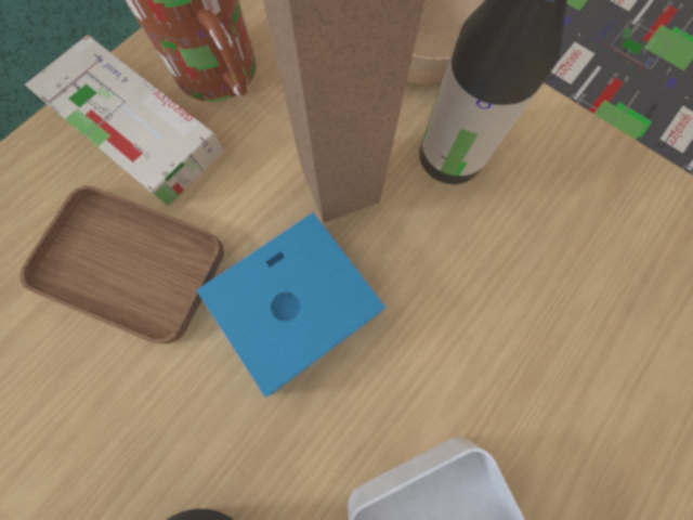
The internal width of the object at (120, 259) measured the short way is 3.2 inches.
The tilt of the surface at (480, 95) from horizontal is 89 deg.
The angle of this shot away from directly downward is 15 deg.
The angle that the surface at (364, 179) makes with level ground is 90 deg.
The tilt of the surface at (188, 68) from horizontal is 89 deg.
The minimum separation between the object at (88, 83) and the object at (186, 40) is 0.7 inches.
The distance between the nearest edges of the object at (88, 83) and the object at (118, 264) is 0.4 inches.
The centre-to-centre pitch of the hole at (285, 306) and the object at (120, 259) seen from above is 5.1 inches.
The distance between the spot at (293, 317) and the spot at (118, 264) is 5.6 inches.
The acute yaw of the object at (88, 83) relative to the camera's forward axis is 52 deg.
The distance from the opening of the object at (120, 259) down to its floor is 0.4 inches.
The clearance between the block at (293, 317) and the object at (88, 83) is 3.2 inches.
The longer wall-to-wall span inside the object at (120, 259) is 4.8 inches.
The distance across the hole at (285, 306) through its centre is 0.8 inches.
